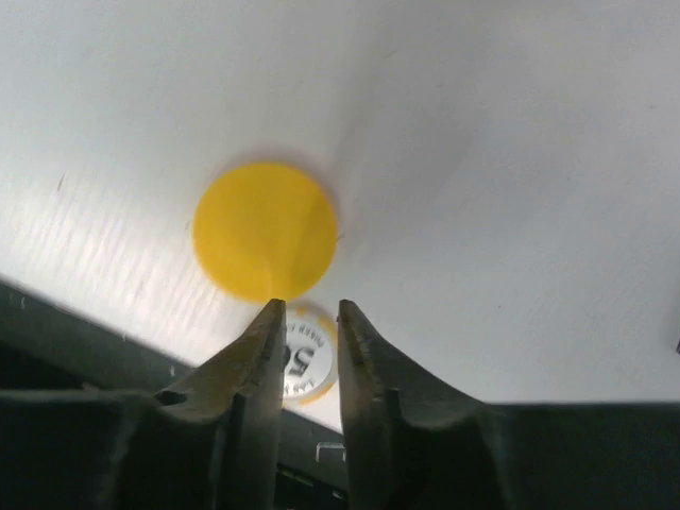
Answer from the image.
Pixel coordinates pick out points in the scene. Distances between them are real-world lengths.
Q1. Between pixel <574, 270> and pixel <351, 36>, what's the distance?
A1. 12.0 cm

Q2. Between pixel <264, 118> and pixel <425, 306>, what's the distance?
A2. 9.0 cm

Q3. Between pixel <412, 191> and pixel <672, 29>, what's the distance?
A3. 10.4 cm

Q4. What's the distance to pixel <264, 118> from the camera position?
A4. 15.2 cm

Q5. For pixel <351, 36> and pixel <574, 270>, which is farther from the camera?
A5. pixel <574, 270>

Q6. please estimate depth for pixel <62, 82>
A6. 14.2 cm

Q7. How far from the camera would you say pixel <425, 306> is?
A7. 17.6 cm

